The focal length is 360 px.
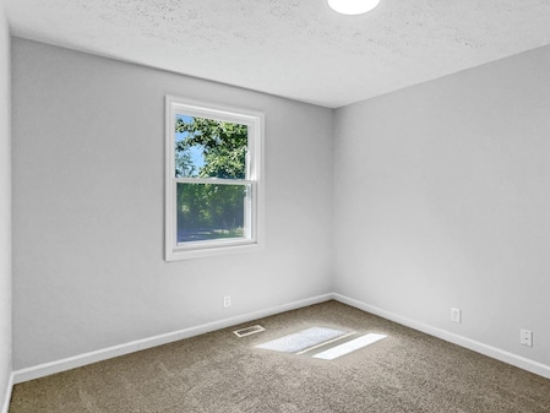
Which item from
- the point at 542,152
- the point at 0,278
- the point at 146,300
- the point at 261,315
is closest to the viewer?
the point at 0,278

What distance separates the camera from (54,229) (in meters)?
2.87

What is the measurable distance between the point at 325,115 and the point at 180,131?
76.0 inches

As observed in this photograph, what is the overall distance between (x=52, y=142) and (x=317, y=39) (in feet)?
7.20

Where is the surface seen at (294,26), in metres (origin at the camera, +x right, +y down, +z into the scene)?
(0.14, -1.26, 2.47)

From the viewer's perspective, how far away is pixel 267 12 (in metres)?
2.30

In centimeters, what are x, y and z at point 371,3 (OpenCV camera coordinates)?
(58, -121, 207)

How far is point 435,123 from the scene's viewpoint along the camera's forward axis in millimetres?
3468

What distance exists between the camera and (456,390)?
2.53 m

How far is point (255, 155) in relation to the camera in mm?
4022

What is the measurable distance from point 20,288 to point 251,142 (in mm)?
2465

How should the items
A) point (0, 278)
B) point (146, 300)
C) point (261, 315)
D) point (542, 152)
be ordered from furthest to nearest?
1. point (261, 315)
2. point (146, 300)
3. point (542, 152)
4. point (0, 278)

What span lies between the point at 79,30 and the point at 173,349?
8.79 ft

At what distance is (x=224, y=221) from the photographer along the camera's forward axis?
3.90 m

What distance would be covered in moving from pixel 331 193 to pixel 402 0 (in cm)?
277

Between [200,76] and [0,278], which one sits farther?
[200,76]

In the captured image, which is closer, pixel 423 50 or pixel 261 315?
pixel 423 50

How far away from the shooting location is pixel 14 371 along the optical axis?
272cm

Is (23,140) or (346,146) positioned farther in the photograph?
(346,146)

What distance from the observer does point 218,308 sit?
3753mm

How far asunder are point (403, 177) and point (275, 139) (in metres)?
1.50

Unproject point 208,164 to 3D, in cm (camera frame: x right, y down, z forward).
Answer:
(-69, -44, 378)

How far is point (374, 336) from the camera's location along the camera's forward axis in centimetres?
351
